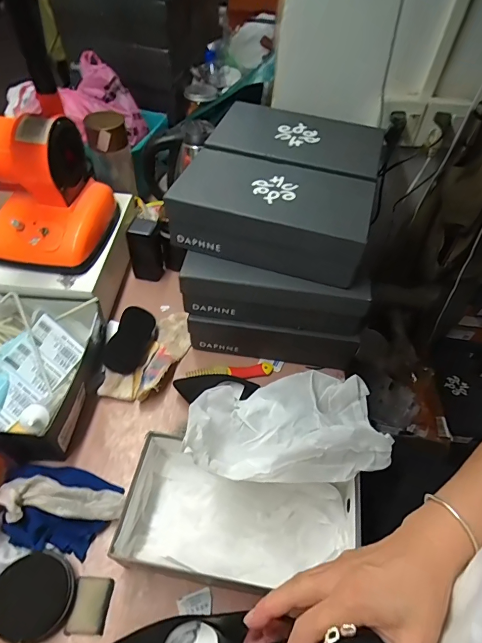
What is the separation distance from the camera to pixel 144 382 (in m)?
0.659

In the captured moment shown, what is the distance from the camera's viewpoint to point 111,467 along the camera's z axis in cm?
59.8

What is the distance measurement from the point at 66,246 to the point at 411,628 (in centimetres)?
67.3

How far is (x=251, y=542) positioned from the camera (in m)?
0.528

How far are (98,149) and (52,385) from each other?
47.9cm

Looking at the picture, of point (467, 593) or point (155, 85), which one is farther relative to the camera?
point (155, 85)

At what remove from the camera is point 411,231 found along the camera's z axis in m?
0.915

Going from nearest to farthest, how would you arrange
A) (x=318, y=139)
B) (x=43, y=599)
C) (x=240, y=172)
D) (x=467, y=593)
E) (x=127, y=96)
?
(x=467, y=593) → (x=43, y=599) → (x=240, y=172) → (x=318, y=139) → (x=127, y=96)

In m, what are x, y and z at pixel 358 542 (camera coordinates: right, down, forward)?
(0.150, 0.281, 0.497)

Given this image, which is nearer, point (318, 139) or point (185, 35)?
point (318, 139)

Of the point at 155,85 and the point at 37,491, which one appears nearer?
the point at 37,491

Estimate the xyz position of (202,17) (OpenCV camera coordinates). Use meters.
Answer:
(-0.109, -0.856, 1.099)

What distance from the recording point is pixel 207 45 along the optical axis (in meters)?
1.110

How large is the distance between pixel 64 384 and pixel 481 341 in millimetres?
1269

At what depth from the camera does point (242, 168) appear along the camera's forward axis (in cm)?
61.0

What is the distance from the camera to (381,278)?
3.475ft

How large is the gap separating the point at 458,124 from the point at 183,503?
88.0 centimetres

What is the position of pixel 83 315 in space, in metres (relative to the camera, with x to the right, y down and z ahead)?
(-0.292, -0.012, 0.721)

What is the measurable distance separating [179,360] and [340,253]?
34.7 cm

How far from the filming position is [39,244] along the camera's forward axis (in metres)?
0.664

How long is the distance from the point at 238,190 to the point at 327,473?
0.418 metres

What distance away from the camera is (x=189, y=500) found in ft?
1.845

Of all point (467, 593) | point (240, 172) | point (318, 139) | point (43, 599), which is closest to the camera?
point (467, 593)
